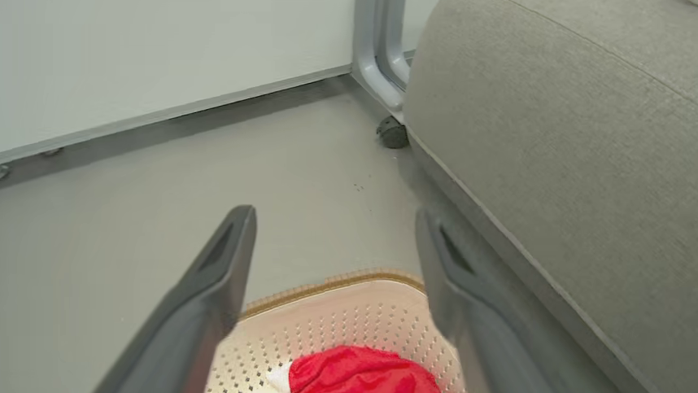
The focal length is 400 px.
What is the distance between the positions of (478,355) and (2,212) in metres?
0.768

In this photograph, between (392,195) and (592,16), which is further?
(392,195)

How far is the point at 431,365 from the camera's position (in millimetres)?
414

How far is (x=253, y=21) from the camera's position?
63.7cm

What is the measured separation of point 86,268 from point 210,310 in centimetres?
57.3

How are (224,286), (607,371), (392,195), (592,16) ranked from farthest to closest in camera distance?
(392,195), (607,371), (592,16), (224,286)

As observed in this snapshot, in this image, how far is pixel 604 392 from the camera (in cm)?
46.8

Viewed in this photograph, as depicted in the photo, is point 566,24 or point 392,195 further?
point 392,195

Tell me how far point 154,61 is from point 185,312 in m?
0.636

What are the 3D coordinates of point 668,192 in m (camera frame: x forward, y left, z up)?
(0.309, -0.241, 0.003)

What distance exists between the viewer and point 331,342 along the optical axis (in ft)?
1.442

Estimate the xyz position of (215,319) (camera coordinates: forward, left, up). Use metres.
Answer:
(0.079, 0.027, -0.025)

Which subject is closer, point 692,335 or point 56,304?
point 692,335

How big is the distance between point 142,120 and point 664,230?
2.280 ft

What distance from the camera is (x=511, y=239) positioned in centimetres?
46.9

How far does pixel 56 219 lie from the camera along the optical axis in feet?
1.920

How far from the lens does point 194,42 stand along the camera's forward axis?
24.12 inches

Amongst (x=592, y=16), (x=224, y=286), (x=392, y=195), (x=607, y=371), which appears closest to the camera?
(x=224, y=286)

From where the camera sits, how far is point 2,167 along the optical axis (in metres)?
0.625

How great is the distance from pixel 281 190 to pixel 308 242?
4.47 inches

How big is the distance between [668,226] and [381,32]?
600 mm

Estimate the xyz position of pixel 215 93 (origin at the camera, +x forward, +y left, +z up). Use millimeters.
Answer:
(685, 232, 180)

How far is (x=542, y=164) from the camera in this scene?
39.6 centimetres
